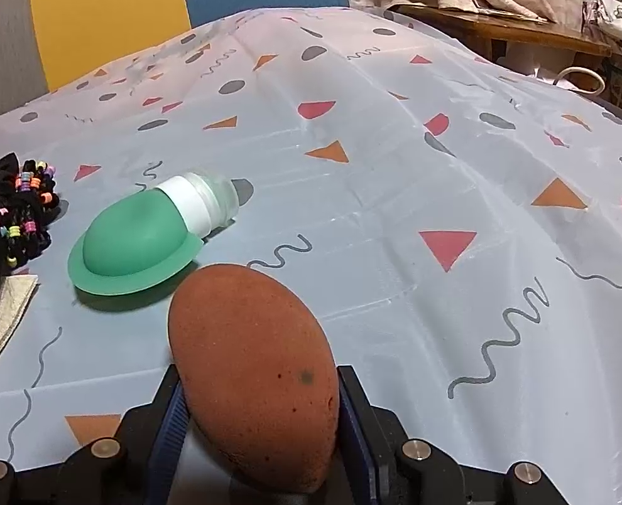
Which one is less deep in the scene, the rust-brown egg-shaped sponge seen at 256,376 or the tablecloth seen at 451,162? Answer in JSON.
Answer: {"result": "rust-brown egg-shaped sponge"}
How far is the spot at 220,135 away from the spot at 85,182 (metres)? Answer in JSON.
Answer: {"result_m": 0.117}
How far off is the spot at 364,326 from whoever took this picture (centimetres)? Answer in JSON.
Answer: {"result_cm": 15.0}
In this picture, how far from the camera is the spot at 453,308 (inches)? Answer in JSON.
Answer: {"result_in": 5.9}
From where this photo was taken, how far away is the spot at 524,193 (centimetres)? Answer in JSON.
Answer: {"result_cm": 20.7}
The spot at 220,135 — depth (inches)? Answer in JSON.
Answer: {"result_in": 11.8}
